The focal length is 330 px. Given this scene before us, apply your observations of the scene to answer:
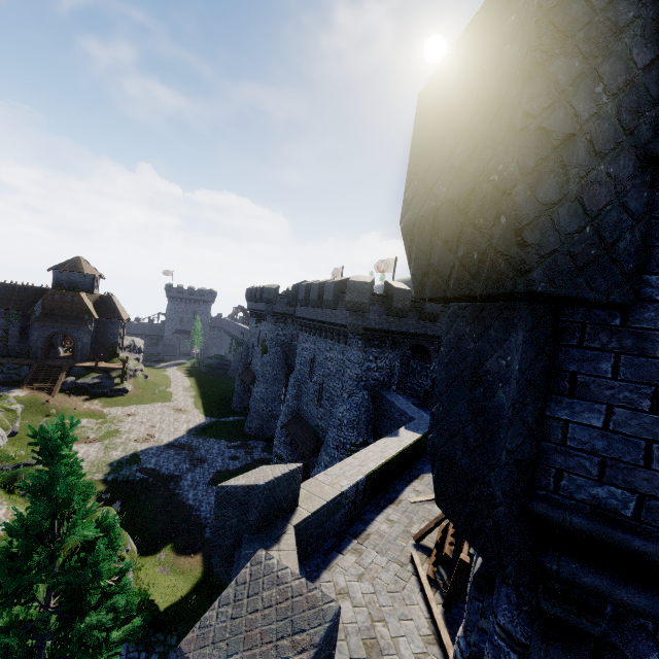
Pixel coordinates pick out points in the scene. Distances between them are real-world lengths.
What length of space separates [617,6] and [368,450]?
36.2 ft

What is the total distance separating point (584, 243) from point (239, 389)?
46611 millimetres

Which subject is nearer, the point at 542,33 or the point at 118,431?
the point at 542,33

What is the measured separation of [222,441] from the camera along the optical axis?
115 ft

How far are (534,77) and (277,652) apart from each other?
5.29 meters

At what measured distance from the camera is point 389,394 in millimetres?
20031

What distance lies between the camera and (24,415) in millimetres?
32625

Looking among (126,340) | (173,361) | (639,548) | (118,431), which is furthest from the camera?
(173,361)

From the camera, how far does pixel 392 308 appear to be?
66.1ft

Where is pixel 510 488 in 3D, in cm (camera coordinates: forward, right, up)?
(204, 112, -99)

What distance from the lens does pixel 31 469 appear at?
2152 cm

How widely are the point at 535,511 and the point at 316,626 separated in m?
3.12

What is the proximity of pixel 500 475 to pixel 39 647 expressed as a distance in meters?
11.9

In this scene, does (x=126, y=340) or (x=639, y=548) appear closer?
(x=639, y=548)

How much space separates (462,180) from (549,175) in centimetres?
46

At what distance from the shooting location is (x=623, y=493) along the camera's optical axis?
6.04 feet

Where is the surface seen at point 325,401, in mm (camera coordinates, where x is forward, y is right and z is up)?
(23016, -252, -4999)

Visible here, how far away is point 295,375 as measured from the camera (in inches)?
1108

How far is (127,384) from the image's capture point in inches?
1783

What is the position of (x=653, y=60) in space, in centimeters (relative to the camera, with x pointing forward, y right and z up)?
(175, 172, 143)

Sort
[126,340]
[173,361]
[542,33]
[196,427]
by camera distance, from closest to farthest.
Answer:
1. [542,33]
2. [196,427]
3. [126,340]
4. [173,361]

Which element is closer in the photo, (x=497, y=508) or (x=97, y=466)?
(x=497, y=508)

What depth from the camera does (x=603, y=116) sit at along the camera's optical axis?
5.62 feet
